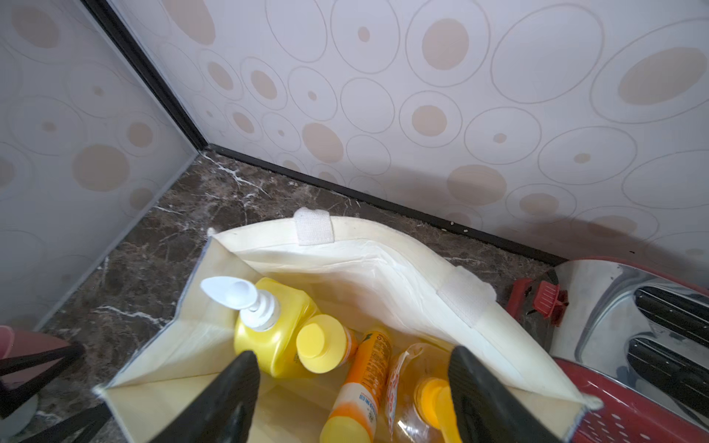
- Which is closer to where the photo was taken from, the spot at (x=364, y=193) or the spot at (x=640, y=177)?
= spot at (x=640, y=177)
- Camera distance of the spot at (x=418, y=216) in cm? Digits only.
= 57.2
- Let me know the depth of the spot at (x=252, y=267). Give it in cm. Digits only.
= 28.9
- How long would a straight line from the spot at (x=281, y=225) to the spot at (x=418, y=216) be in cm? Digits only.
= 39.9
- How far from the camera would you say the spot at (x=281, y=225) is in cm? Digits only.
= 24.1
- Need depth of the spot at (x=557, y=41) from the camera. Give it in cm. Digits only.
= 27.1
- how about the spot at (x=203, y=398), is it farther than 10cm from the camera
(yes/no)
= No
